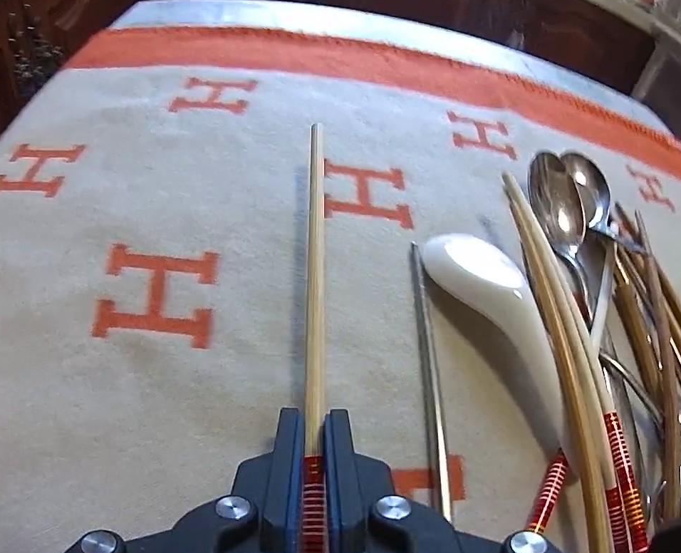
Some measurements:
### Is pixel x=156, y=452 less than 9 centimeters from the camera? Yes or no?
No.

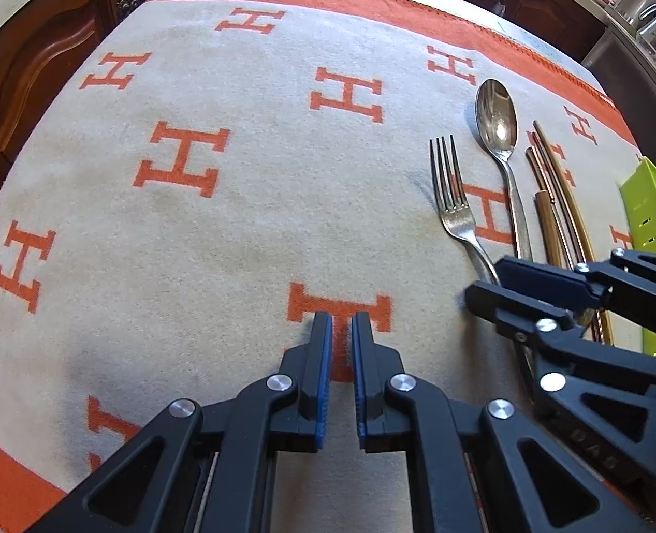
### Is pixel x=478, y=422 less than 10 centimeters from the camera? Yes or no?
Yes.

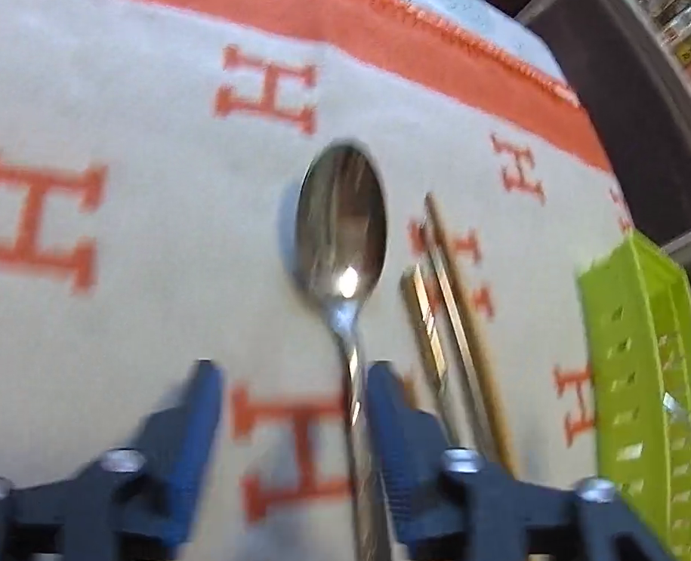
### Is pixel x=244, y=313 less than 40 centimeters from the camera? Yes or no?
Yes.

